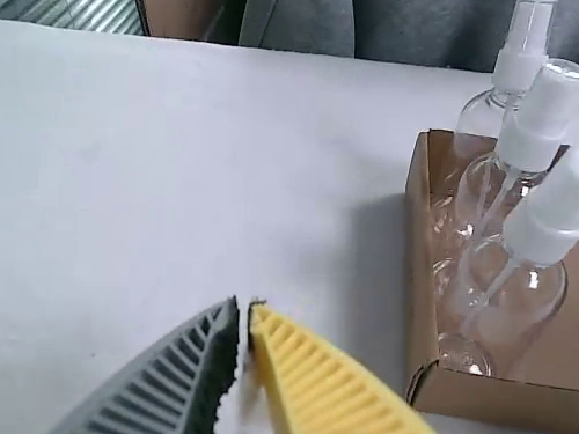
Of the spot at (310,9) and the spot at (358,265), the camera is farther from the spot at (310,9).
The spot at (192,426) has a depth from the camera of 9.0 cm.
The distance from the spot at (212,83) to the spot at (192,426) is 39.4 cm.
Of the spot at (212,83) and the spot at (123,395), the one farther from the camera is the spot at (212,83).
